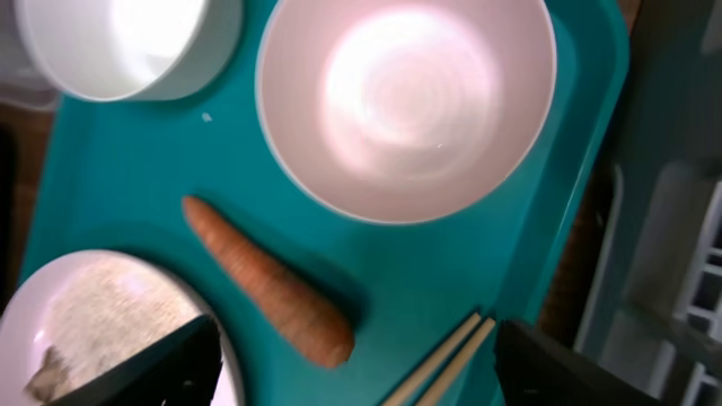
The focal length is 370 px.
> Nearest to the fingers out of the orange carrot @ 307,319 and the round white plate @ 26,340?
In the comparison of the orange carrot @ 307,319 and the round white plate @ 26,340, the gripper's nearest is the orange carrot.
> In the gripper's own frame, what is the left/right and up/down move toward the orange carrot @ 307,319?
The alignment correction needed for the orange carrot @ 307,319 in the tool frame is 0.026 m left and 0.059 m down.
